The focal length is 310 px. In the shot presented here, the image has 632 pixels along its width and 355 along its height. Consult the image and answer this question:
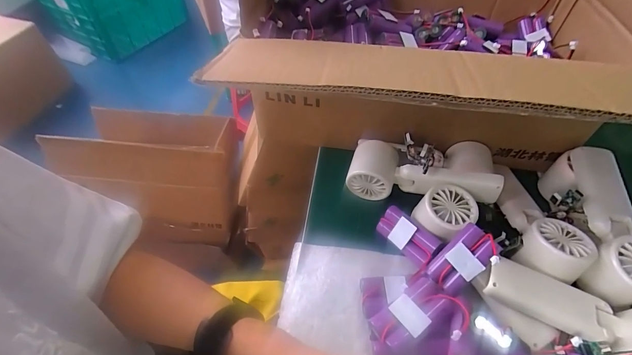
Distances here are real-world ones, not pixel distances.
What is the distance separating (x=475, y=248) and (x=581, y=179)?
0.164 metres

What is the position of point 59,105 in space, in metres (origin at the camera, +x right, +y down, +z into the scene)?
(-1.270, -0.358, 1.518)

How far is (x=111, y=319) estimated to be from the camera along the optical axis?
10.90 inches

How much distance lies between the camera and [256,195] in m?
0.701

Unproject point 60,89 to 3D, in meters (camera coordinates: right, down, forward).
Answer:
(-1.261, -0.433, 1.513)

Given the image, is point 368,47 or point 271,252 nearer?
point 368,47

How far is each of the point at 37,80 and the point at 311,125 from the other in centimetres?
176.6

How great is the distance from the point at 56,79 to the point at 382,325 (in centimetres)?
191.3

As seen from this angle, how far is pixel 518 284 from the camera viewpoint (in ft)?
0.881

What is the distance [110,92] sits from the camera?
6.115 ft

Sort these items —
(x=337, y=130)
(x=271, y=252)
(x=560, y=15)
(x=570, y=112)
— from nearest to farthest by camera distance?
(x=570, y=112) → (x=337, y=130) → (x=560, y=15) → (x=271, y=252)

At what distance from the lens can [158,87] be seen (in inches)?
71.06

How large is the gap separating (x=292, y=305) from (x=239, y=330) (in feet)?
0.205

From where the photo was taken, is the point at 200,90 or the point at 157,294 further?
the point at 200,90

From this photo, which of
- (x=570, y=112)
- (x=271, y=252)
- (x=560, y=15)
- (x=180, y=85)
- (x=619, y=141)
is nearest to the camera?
(x=570, y=112)

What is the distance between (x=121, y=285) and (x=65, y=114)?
1716 millimetres

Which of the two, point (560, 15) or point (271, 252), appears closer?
point (560, 15)

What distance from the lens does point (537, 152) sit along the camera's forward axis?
37.3 centimetres

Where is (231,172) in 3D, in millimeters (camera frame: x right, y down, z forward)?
(-201, -12, 721)

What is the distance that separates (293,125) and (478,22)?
1.022ft

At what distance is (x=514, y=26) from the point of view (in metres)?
0.467

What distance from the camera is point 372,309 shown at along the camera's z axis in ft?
0.918

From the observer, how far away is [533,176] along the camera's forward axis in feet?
1.352
